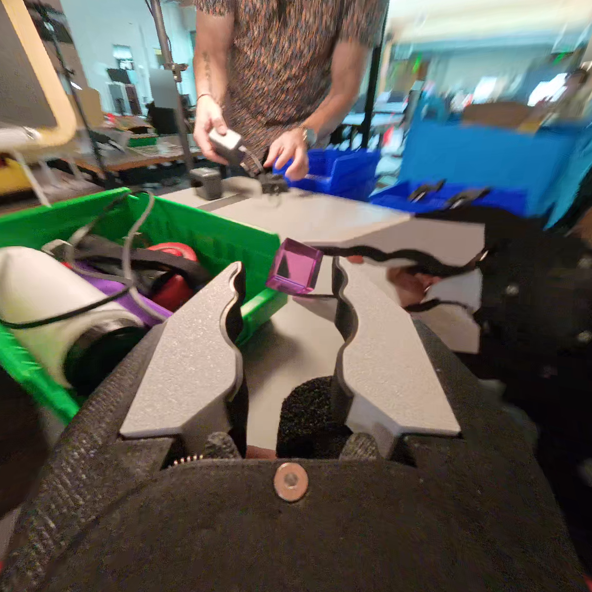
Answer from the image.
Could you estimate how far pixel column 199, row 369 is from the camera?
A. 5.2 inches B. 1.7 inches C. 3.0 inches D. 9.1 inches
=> C
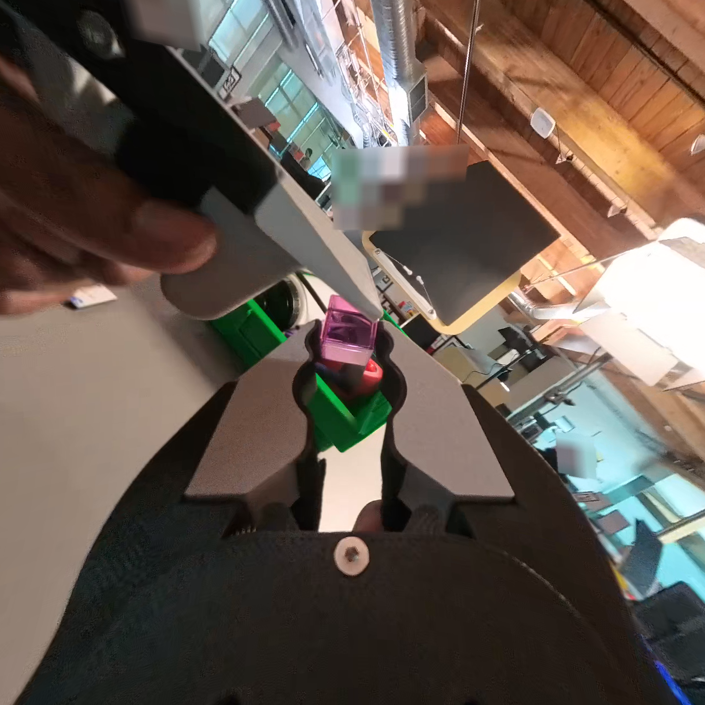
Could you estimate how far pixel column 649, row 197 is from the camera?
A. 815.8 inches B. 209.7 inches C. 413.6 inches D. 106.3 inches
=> D
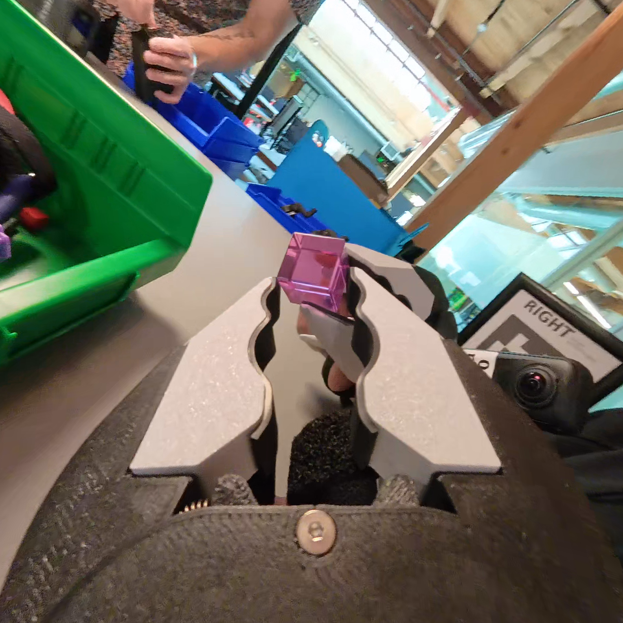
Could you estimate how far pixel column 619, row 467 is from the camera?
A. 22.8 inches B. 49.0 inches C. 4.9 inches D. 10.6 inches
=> D
